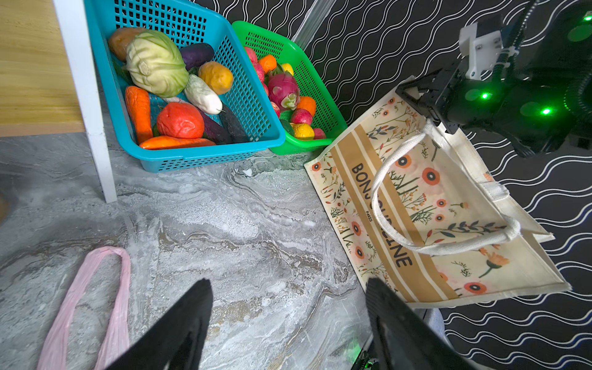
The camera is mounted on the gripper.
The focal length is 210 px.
Would nudging the cabbage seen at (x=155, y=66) a little to the right in the camera's view make the gap between the cabbage and the gripper larger or smaller?
(A) smaller (B) larger
A

Turned upside down, would this picture show the cabbage on the gripper's left?
(A) no (B) yes
A

